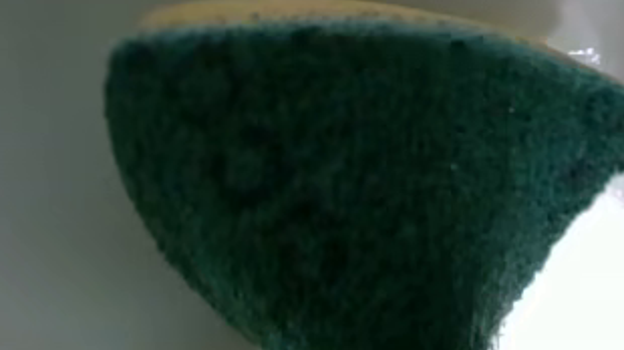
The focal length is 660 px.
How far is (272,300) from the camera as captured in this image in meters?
0.067

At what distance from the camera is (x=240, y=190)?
0.067 meters

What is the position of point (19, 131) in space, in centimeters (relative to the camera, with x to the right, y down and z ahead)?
(-3.5, -0.5, 8.2)

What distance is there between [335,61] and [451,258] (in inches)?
0.90

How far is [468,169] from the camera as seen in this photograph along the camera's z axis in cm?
6.4

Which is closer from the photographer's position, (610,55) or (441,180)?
(441,180)

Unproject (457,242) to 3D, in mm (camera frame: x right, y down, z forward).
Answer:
(15, 7, 64)

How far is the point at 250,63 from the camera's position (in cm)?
6.7

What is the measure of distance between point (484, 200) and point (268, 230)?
0.022 m

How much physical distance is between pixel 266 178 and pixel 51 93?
3.2 centimetres

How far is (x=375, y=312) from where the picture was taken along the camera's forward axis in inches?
2.54

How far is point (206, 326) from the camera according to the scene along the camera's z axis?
3.70 inches

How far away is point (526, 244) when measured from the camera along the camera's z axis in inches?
2.65

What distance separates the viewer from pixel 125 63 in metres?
0.076

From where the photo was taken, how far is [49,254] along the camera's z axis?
8.7 cm

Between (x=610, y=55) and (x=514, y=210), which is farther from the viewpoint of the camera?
(x=610, y=55)

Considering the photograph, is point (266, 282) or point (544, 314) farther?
point (544, 314)

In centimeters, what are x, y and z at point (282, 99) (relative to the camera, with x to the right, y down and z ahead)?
(-0.3, -0.8, 6.6)

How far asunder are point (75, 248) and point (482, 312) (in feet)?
0.172

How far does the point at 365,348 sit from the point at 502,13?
5.5 centimetres

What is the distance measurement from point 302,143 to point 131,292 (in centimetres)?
3.9
